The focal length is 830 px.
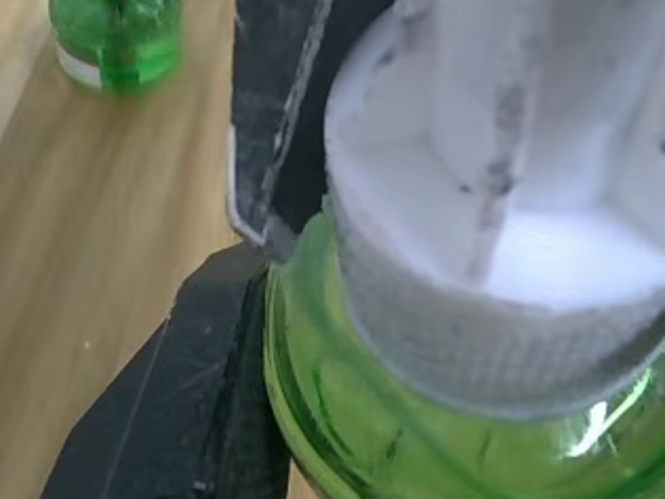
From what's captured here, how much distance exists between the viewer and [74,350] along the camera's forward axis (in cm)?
27.3

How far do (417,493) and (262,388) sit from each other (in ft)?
0.049

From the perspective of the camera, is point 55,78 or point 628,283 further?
point 55,78

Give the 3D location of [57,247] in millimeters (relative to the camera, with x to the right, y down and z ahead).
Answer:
(-92, -1, 289)

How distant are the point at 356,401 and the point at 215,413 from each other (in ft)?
0.037

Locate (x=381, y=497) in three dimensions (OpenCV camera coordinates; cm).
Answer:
(0.4, 2.0, 6.9)

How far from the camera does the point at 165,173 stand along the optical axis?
308mm

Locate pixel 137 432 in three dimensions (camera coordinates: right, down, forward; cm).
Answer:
(-1.5, 1.4, 6.6)

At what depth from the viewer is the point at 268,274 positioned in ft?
0.232

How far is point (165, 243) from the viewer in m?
0.295

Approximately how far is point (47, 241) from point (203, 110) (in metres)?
0.076

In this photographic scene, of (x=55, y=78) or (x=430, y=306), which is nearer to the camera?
(x=430, y=306)

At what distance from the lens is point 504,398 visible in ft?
0.203

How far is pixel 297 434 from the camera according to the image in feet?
0.225

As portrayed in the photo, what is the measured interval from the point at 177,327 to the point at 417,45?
0.102ft

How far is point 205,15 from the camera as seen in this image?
0.340 m

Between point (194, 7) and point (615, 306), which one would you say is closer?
point (615, 306)

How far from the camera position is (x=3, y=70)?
1.044 feet

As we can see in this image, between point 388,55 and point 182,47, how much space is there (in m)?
0.282

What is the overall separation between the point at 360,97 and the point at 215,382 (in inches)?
0.99

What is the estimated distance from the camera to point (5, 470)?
254mm
